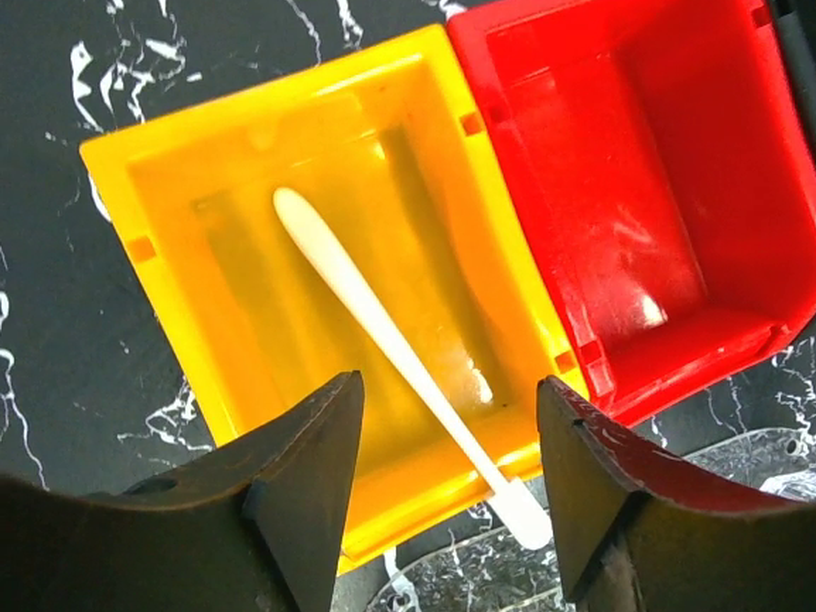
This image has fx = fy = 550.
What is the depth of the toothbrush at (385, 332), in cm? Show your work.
Actual span: about 18.5 cm
Edge pixels: (278, 189), (544, 544)
Span in the image = sqrt((544 - 278)^2 + (544 - 189)^2) = 444 px
Depth = focal length * actual span / span in the image = 550 * 18.5 / 444 = 22.9 cm
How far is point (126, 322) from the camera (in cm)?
23.6
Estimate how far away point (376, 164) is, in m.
0.252
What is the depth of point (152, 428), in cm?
24.0
